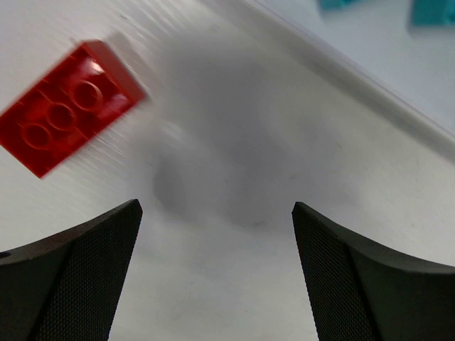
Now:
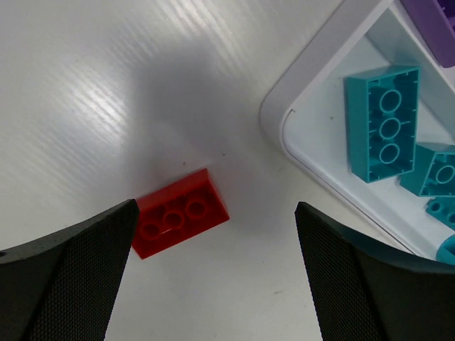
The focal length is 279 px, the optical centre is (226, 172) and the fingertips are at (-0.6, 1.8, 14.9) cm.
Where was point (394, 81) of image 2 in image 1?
out of view
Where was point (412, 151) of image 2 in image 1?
out of view
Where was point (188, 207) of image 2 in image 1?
[74, 93]
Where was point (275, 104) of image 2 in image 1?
out of view
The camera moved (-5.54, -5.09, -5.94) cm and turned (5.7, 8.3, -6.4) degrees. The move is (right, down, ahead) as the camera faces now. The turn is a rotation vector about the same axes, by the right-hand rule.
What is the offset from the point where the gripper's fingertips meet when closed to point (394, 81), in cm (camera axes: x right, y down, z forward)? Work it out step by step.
Match in image 1: out of view, so can't triangulate
Depth by eye ≈ 15.6 cm
Right of the camera ≈ 9.5 cm
Down from the camera ≈ -5.2 cm
Offset = (right, down, depth) − fingertips = (9.5, -5.2, 15.6) − (-0.6, 1.8, 14.9) = (10.1, -7.0, 0.7) cm
Would closing now pinch that exact spot? no
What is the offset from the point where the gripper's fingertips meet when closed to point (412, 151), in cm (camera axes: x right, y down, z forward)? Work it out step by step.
Match in image 1: out of view, so can't triangulate
Depth by eye ≈ 16.5 cm
Right of the camera ≈ 11.2 cm
Down from the camera ≈ -1.2 cm
Offset = (right, down, depth) − fingertips = (11.2, -1.2, 16.5) − (-0.6, 1.8, 14.9) = (11.8, -3.0, 1.6) cm
Would closing now pinch that exact spot? no
